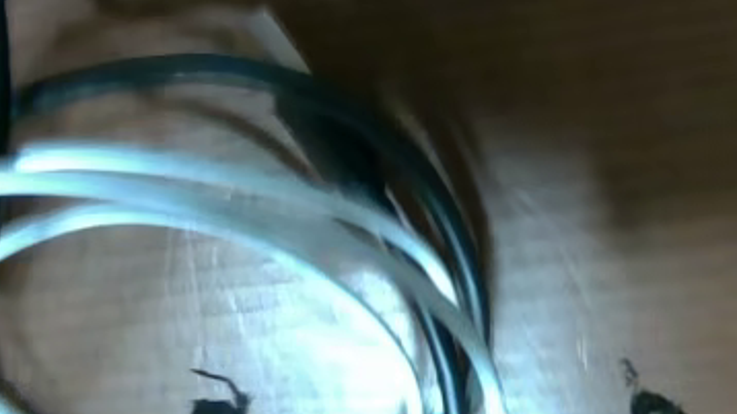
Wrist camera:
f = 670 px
### Does pixel (x=680, y=299) lie beyond 0.3 m of the camera?
[A] Yes
[B] No
[B]

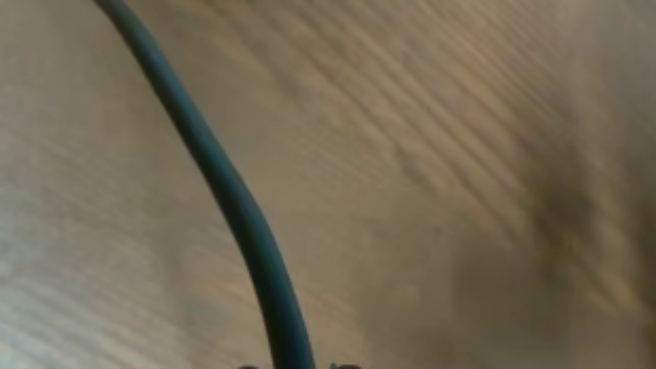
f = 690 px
### Does pixel (x=226, y=318) lie beyond 0.2 m of the camera?
[A] Yes
[B] No
[A]

